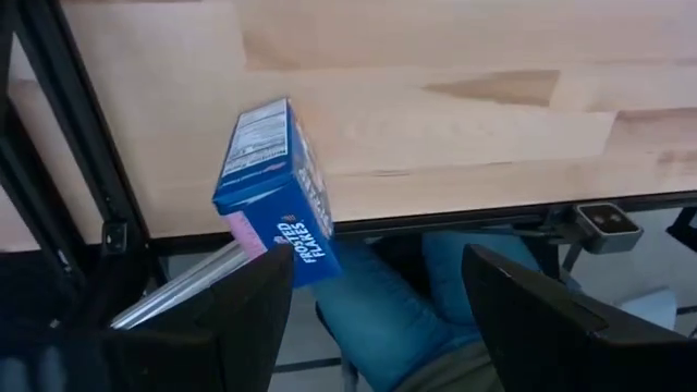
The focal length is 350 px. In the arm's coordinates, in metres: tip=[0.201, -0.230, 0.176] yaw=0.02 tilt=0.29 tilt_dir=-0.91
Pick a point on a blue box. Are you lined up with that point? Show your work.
Blue box: at (279, 193)
Spot straight below the gripper: (319, 87)
Error right in the picture ~ -0.032 m
Error up in the picture ~ -0.015 m
Picture right, in the arm's axes = (cos(yaw), sin(yaw)) = (cos(0.02), sin(0.02)) = (1.000, 0.020)
Picture up, in the arm's axes = (-sin(yaw), cos(yaw)) = (-0.020, 1.000)
Move = error right * picture right + error up * picture up = -0.032 * (1.000, 0.020) + (-0.015) * (-0.020, 1.000) = (-0.032, -0.016) m
Goal = tip + move = (0.201, -0.230) + (-0.032, -0.016) = (0.169, -0.246) m
Distance to move = sqrt((-0.032)**2 + (-0.016)**2) = 0.036 m
Lined up (within 0.02 m)? 0.036 >= 0.02, so no
